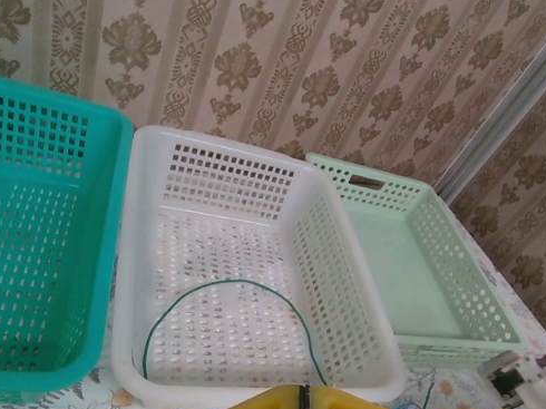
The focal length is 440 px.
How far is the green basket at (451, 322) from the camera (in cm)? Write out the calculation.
True size ≈ 34.2 cm
Opposite edges: (377, 171), (473, 367)
Size in pixels = √((473 - 377)² + (367 - 171)²) = 218 px
Depth = focal length × true size / size in pixels = 440 × 34.2 / 218 = 69.0 cm
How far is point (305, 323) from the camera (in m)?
0.54
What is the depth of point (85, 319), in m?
0.33
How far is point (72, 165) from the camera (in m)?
0.53
